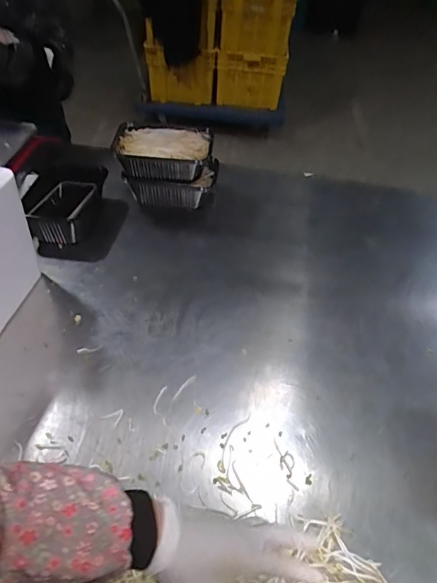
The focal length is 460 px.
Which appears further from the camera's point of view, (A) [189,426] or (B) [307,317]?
(B) [307,317]

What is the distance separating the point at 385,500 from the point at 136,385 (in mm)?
346

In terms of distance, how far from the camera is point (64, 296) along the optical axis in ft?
2.45

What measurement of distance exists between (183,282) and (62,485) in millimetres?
479

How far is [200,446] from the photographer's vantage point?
1.938 ft

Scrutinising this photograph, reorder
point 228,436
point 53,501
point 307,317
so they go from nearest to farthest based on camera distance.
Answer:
1. point 53,501
2. point 228,436
3. point 307,317

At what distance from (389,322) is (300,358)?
18.5 centimetres

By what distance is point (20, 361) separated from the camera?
0.67 metres

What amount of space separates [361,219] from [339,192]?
9.0 cm

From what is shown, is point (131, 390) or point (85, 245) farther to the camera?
point (85, 245)

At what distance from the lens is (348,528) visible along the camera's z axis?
524mm

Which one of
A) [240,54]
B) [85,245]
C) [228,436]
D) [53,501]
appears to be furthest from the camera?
[240,54]

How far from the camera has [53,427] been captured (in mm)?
592

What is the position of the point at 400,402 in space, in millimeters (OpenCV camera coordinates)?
(258, 158, 656)

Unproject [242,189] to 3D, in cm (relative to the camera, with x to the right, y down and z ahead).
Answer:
(5.2, -21.5, 98.1)

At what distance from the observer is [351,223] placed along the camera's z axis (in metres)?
0.95

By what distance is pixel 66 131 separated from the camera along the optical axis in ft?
4.02

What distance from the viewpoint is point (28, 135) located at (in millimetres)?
902

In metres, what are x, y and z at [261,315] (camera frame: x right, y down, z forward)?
(0.071, 0.039, 0.756)

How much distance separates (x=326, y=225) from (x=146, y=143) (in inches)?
15.30

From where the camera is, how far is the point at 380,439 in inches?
24.06

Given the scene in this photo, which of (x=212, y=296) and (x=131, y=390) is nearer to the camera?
(x=131, y=390)

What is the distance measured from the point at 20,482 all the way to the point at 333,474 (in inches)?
15.03
